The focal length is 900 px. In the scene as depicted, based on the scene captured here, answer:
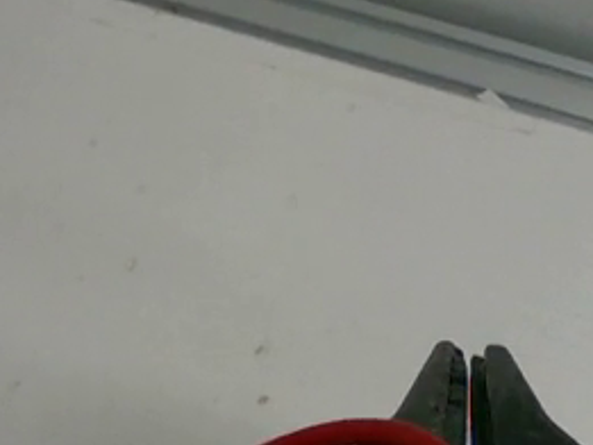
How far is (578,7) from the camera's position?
1.722ft

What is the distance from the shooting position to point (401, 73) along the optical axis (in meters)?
0.553

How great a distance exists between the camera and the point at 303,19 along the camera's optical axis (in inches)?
22.97

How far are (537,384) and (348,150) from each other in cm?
17.4

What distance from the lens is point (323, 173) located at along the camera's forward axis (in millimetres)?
524

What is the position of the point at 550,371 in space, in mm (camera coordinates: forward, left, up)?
(459, -134, -79)

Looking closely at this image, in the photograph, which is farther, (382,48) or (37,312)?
(382,48)

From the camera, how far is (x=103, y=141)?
55.3 cm

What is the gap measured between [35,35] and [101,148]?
0.308 feet

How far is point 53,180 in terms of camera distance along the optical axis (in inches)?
21.56

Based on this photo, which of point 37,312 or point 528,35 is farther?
point 528,35

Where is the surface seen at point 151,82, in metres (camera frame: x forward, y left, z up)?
(0.565, 0.084, 0.084)

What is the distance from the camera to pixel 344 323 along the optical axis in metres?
0.488

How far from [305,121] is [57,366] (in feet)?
0.627

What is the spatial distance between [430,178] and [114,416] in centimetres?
21.2

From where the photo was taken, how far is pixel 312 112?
1.776ft

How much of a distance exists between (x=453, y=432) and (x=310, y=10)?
51.3 cm

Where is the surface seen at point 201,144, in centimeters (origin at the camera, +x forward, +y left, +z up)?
(54.4, 5.3, 4.6)

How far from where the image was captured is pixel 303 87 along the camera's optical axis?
549 mm

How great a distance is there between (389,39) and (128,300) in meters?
0.224

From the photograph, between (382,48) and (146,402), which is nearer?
(146,402)
